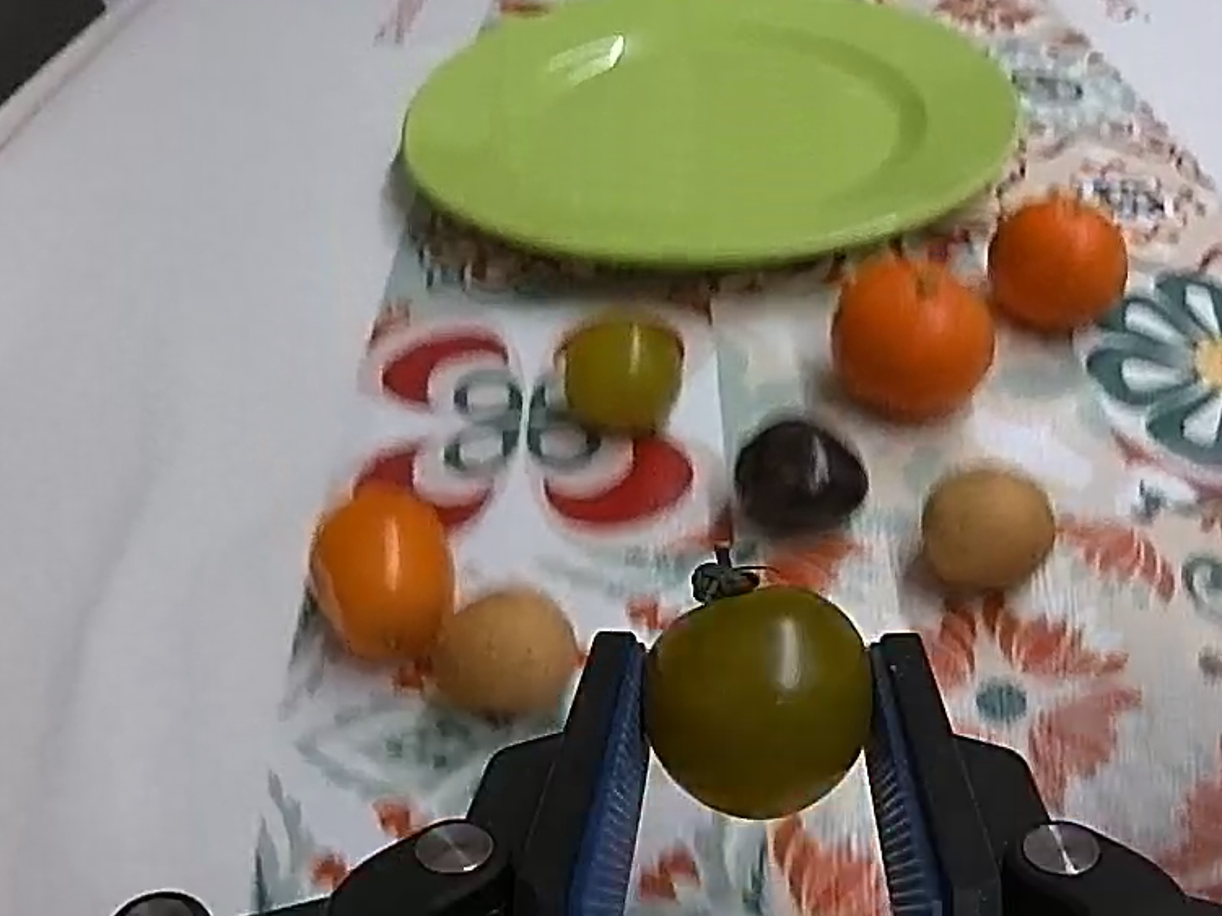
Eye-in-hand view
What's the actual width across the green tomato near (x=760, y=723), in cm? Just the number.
2.7
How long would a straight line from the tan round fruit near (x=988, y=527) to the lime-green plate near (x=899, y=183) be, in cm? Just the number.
14.4
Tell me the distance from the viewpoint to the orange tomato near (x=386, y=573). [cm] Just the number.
18.8
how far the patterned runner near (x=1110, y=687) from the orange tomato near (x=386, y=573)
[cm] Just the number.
15.0
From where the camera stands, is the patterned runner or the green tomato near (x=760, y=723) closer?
green tomato
